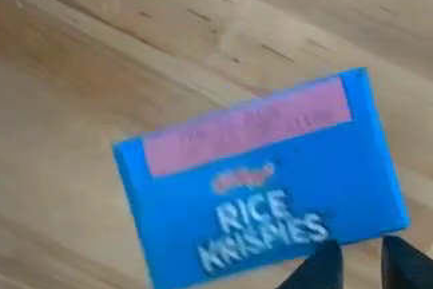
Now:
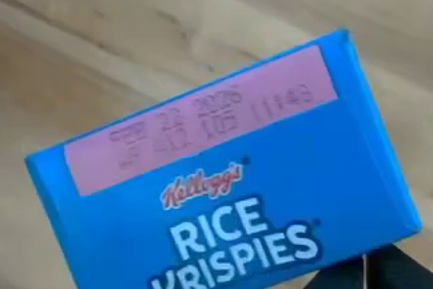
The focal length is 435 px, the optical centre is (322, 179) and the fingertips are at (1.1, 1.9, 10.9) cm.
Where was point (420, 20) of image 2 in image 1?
[421, 17]
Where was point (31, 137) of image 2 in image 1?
[87, 119]
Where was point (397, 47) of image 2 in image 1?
[401, 41]
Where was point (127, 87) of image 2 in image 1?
[166, 77]
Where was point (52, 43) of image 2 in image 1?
[104, 39]
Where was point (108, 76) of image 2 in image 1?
[150, 67]
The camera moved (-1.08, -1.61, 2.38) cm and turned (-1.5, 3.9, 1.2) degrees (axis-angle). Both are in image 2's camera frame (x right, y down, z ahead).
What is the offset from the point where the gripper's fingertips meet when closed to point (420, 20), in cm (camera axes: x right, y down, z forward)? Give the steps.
In image 1: (421, 17)
Lens distortion: small
With the camera's turn undone = (421, 17) rotated by (1.5, -3.9, -1.2) degrees = (388, 4)
Parallax in x = 388 − 420 = -32 px
Pixels from centre = 388 − 322 = 66 px
Depth = (focal length × move right − pixels from centre × move ahead) / parallax = (435 × (-1.08) − 66 × 2.38) / (-32) = (-469.8 − 157.08) / (-32) = -626.88 / (-32) = 19.6 cm
Right of the camera = (x − centre x) × depth / focal length = (420 − 322) × 19.6 / 435 = 4.4 cm
Down from the camera = (y − centre y) × depth / focal length = (20 − 179) × 19.6 / 435 = -7.2 cm
From the fingertips = (right, down, depth) − fingertips = (4.4, -7.2, 19.6) − (1.1, 1.9, 10.9) = (3.3, -9.1, 8.7) cm
Between the fingers? no
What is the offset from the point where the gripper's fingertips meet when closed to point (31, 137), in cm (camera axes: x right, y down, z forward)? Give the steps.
In image 1: (87, 119)
Lens distortion: small
With the camera's turn undone = (87, 119) rotated by (1.5, -3.9, -1.2) degrees = (45, 110)
Parallax in y = 110 − 137 = -27 px
Pixels from centre = 110 − 179 = -69 px
Depth = (focal length × move down − pixels from centre × move ahead) / parallax = (435 × (-1.61) − (-69) × 2.38) / (-27) = (-700.35 − (-164.22)) / (-27) = -536.13 / (-27) = 19.9 cm
Right of the camera ≈ -13.5 cm
Down from the camera ≈ -1.9 cm
From the fingertips = (right, down, depth) − fingertips = (-13.5, -1.9, 19.9) − (1.1, 1.9, 10.9) = (-14.6, -3.8, 9.0) cm
Between the fingers? no
